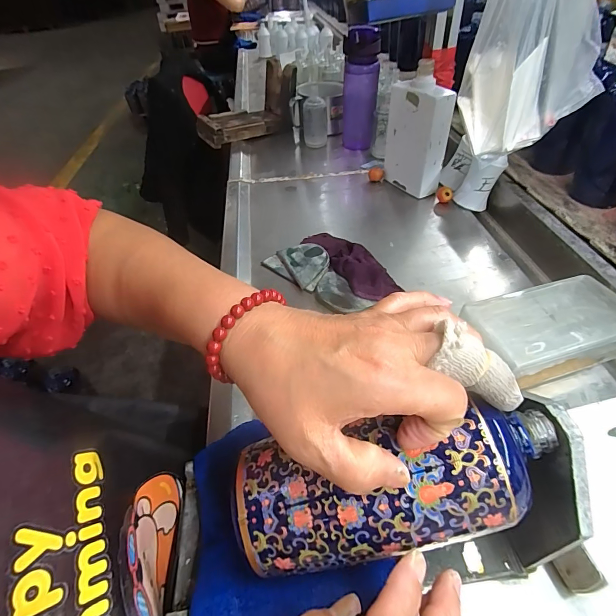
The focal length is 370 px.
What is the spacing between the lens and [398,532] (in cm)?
19.9

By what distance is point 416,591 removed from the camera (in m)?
0.185

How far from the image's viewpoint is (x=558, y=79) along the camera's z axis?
16.91 inches

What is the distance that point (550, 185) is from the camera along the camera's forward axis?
1.984ft

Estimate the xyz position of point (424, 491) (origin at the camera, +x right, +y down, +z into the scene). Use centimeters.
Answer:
(6.0, 9.4, 19.4)

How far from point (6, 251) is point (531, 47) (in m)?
0.511

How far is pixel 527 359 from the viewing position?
34.5 centimetres

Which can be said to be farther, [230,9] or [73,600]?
[230,9]

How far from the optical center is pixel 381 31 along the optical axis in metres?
0.647

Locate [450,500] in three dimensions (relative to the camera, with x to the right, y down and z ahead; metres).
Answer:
(0.073, 0.098, 0.193)

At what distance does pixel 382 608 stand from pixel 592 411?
9.90 inches

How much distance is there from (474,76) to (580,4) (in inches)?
4.94

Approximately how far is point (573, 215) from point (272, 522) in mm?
590

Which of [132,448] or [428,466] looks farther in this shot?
[132,448]

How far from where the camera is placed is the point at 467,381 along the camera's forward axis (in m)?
0.191

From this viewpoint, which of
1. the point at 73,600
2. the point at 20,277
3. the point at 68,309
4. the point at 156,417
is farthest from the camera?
the point at 156,417

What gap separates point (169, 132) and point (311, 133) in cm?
62.2

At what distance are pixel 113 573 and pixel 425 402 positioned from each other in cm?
19.8

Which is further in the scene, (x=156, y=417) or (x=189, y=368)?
(x=189, y=368)

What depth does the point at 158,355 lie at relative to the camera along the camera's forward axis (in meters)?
1.222

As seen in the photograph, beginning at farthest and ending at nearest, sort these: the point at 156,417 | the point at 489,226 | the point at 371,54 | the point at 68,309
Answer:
the point at 371,54 > the point at 489,226 > the point at 156,417 > the point at 68,309

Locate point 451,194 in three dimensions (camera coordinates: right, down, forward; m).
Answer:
(0.255, -0.202, 0.630)

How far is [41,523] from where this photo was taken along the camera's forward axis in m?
0.191
